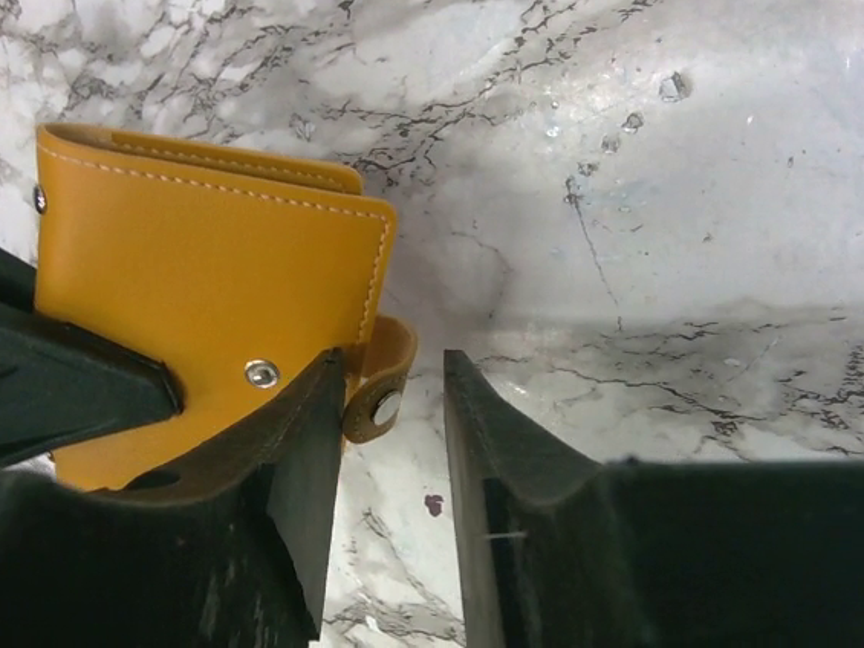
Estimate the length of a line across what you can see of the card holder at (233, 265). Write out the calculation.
Real span ≈ 8.4 cm
Edges: (39, 311), (385, 268)
Span in pixels = √((385 − 39)² + (311 − 268)²) = 349 px
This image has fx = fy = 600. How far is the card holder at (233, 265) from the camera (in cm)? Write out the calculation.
Depth = focal length × real span ÷ span in pixels = 600 × 8.4 ÷ 349 = 14.4 cm
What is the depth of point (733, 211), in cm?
14.1
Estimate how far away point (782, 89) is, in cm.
13.0
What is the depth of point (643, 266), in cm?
15.6
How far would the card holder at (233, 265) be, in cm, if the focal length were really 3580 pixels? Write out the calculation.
Depth = focal length × real span ÷ span in pixels = 3580 × 8.4 ÷ 349 = 86.2 cm
